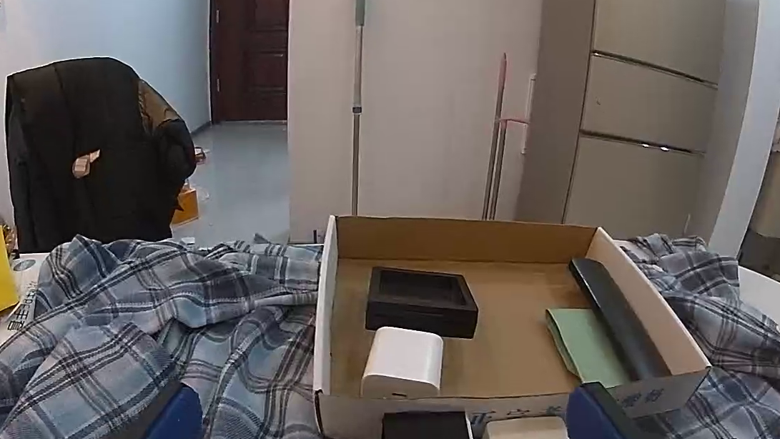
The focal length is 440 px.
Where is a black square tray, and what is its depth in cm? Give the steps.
Position in the image: (421, 301)
Edges: (367, 297), (478, 308)
Size in pixels = √((478 - 367)² + (308 - 297)²) = 112 px
Real size ≈ 6.8 cm
Depth = focal length · real size / size in pixels = 440 · 6.8 / 112 = 26.7 cm
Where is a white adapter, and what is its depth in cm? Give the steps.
Position in the image: (401, 362)
Edges: (367, 361), (442, 368)
Size in pixels = √((442 - 367)² + (368 - 361)²) = 75 px
Real size ≈ 4.1 cm
Depth = focal length · real size / size in pixels = 440 · 4.1 / 75 = 24.1 cm
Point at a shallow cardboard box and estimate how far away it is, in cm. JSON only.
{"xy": [323, 317], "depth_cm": 23.8}
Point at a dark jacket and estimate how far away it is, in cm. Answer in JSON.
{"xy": [94, 147], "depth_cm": 107.8}
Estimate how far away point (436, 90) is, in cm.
154.9
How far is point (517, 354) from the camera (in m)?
0.278
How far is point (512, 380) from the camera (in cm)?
25.8
